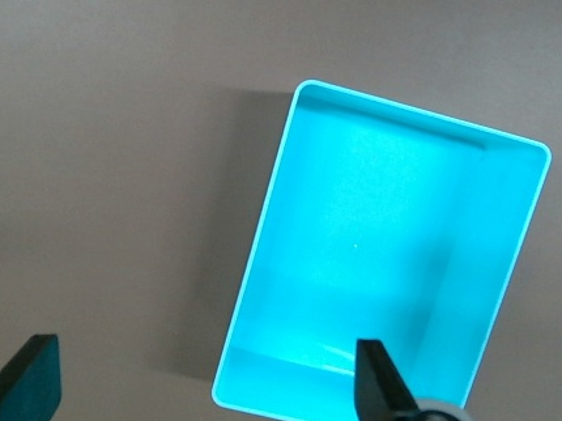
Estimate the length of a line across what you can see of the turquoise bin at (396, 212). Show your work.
Actual size ≈ 24.9 cm
Edges: (255, 239), (498, 306)
Size in pixels = √((498 − 255)² + (306 − 239)²) = 252 px
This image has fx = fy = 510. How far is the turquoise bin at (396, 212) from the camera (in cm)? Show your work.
Depth = focal length × actual size / size in pixels = 510 × 24.9 / 252 = 50.4 cm
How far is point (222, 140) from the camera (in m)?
0.547
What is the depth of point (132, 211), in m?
0.557
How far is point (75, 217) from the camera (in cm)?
55.7
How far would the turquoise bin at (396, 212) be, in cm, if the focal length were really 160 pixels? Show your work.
Depth = focal length × actual size / size in pixels = 160 × 24.9 / 252 = 15.8 cm
